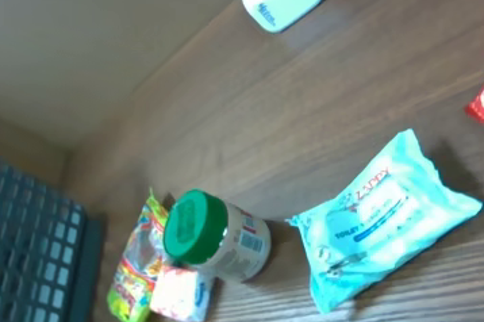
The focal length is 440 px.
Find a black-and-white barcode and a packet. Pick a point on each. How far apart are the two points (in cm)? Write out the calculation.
Black-and-white barcode: pixel (250, 241), depth ≈ 38.6 cm
Packet: pixel (376, 225), depth ≈ 30.8 cm
Gap across the image ≈ 8.5 cm
Depth gap = 38.6 - 30.8 = 7.8 cm
Total distance = sqrt(gap across the image^2 + depth gap^2) = sqrt(8.5^2 + 7.8^2) = 11.5 cm
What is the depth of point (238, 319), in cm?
40.9
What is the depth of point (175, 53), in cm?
84.5
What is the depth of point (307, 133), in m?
0.443
